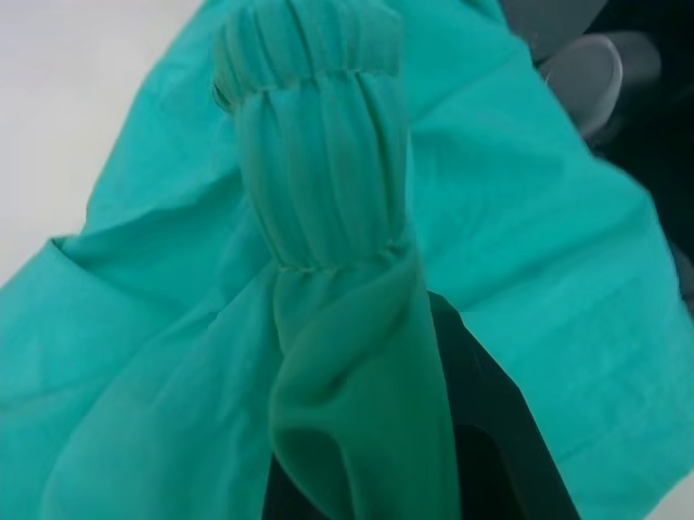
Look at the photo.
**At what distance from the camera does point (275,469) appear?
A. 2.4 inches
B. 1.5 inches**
A

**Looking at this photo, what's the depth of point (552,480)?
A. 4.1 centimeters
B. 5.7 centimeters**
B

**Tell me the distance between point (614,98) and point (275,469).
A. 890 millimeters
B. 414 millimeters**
B

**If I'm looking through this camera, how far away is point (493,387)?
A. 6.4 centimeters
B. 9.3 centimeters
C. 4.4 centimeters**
A

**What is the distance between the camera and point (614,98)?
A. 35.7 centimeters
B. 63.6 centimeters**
A

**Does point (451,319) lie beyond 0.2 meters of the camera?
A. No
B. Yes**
A

